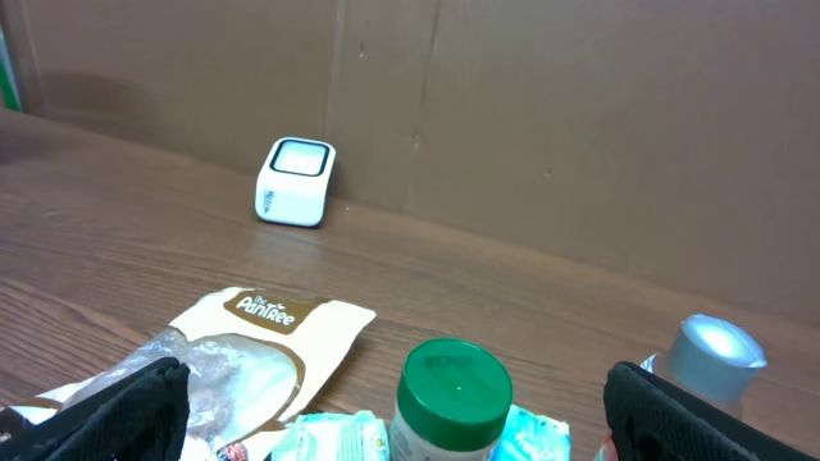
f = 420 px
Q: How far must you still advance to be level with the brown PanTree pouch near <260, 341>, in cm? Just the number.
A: 17.4
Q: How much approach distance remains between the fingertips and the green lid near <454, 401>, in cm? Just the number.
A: 9.3
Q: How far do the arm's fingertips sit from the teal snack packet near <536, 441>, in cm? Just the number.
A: 22.7
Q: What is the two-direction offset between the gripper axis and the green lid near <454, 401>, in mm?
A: right by 25, then down by 107
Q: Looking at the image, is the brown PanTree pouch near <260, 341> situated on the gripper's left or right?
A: left
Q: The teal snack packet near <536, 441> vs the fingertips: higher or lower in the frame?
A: lower
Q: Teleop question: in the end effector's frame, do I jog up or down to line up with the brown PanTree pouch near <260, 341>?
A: down
